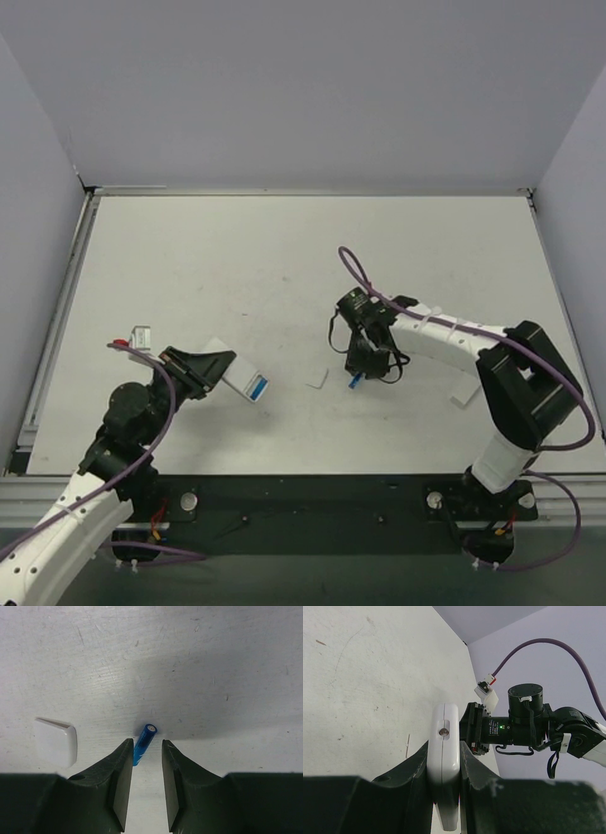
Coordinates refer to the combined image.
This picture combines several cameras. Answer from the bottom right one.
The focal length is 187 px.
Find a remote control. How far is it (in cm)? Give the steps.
Location: (445, 741)
Edges: (426, 767), (460, 767)
Apparent size = 460 - 426 = 34 px
Real size ≈ 1.6 cm
Distance from the camera = focal length * real size / apparent size = 187 * 1.6 / 34 = 8.8 cm
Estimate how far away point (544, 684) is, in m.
0.794
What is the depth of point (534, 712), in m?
0.314
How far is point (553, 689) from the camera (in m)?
0.776
